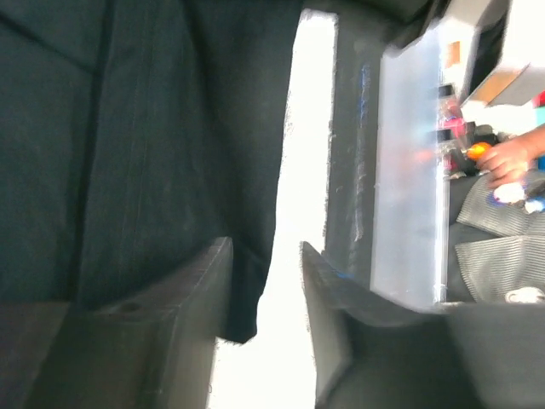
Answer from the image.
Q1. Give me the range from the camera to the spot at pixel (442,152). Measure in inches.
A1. 30.3 inches

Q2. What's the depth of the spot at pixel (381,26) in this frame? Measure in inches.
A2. 6.7 inches

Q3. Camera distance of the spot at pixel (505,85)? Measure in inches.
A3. 5.6 inches

